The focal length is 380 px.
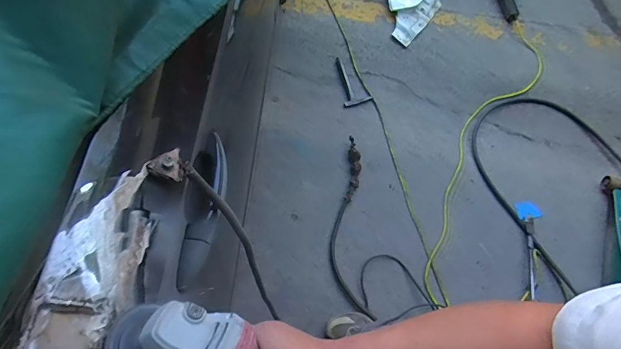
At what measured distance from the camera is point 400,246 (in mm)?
1311

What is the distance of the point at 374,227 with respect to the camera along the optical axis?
133.5 centimetres

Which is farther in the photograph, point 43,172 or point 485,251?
point 485,251

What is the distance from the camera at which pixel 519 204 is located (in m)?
1.339

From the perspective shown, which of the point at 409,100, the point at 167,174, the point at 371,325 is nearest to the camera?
the point at 167,174

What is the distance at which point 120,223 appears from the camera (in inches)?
16.58

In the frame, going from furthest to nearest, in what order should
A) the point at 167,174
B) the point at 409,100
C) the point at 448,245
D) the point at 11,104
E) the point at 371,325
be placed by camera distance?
1. the point at 409,100
2. the point at 448,245
3. the point at 371,325
4. the point at 167,174
5. the point at 11,104

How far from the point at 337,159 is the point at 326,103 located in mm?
245

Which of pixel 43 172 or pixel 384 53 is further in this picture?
pixel 384 53

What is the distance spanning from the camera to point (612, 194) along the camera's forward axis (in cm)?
134.3

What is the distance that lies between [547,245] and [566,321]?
1.140 metres

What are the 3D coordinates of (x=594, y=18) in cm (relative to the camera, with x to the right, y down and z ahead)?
(116.3, -63.7, 155.1)

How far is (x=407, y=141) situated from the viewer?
1.434m

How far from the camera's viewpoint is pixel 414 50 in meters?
1.557

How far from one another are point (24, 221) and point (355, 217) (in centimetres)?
113.1

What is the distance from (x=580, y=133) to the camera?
1.477 meters

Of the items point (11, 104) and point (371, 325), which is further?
point (371, 325)

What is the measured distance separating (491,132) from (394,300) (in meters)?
0.755

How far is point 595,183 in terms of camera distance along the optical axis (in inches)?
54.38

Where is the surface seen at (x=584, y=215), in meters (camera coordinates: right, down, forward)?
(0.965, 0.145, 1.321)

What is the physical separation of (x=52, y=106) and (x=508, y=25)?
168.4 centimetres

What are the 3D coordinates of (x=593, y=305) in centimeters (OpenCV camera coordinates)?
(23.0, 10.6, 30.3)

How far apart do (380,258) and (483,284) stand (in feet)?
1.154
